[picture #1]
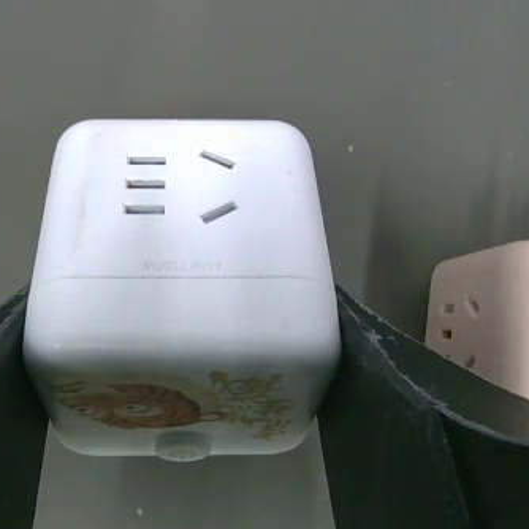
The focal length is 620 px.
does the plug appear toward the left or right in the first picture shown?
left
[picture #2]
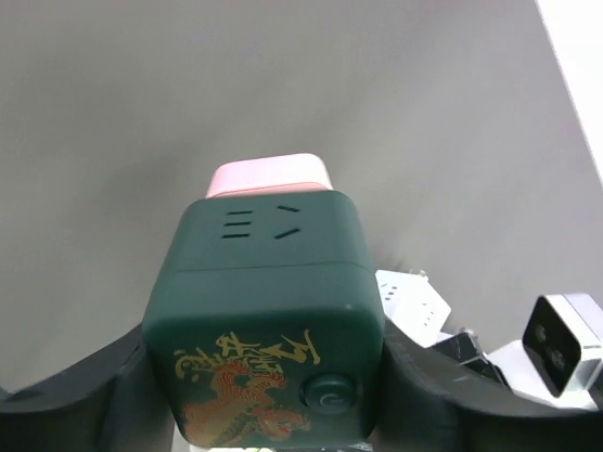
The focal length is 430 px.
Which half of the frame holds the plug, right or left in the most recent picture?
right
